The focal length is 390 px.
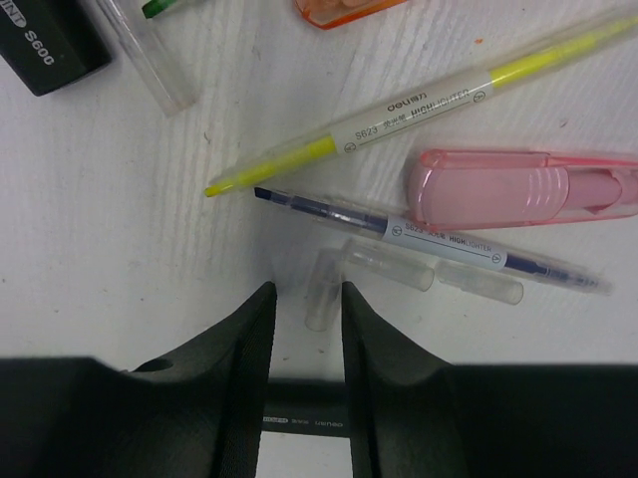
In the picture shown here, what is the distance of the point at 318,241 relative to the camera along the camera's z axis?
0.463ft

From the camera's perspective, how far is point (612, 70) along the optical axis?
11.8 cm

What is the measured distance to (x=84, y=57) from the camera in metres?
0.099

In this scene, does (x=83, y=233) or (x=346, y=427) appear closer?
(x=83, y=233)

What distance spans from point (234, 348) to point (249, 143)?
0.065 m

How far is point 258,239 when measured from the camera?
13.9cm

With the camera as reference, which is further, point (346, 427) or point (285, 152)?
point (346, 427)

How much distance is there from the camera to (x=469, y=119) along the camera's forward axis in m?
0.122

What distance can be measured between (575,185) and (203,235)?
126 mm

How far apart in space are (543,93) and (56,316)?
0.192 m

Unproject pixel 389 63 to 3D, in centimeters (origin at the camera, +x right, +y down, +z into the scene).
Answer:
(1.9, -5.2, 11.3)

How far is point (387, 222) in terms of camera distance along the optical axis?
135 mm

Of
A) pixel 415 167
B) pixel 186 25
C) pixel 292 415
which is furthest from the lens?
pixel 292 415

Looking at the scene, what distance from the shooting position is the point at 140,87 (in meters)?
0.112

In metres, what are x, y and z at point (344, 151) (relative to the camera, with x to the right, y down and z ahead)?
(0.006, -0.028, 0.120)

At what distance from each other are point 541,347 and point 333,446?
11.5cm

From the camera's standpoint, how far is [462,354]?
0.574 feet

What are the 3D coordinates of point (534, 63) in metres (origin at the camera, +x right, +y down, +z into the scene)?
(0.060, -0.051, 0.111)

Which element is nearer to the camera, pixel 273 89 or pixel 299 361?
pixel 273 89

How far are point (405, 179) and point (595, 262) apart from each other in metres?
0.089

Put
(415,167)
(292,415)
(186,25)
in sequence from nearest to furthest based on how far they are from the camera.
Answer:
(186,25)
(415,167)
(292,415)

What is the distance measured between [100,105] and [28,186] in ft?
0.127

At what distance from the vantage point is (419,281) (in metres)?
0.151
